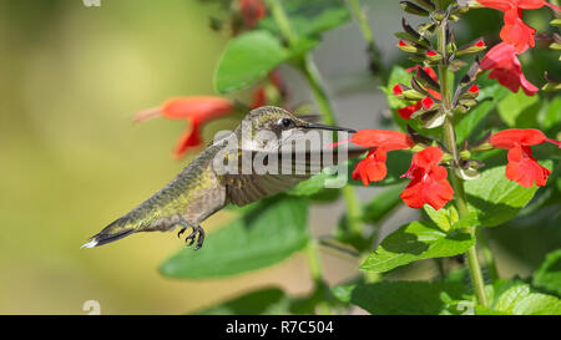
- What's the grasp width for the red salvia bloom seen at (191,115)?
- 1.7 cm.
- Can u tell how long the red salvia bloom seen at (191,115) is
- 3.3 cm.
- which of the red salvia bloom seen at (191,115) and the hummingbird seen at (215,183) does the camera see from farther away
- The red salvia bloom.
- Length of the hummingbird seen at (215,183) (longest side)?
- 8.0 cm.
- How far into the scene is the green leaf seen at (246,242), counting from the camera?
- 37.5 cm.
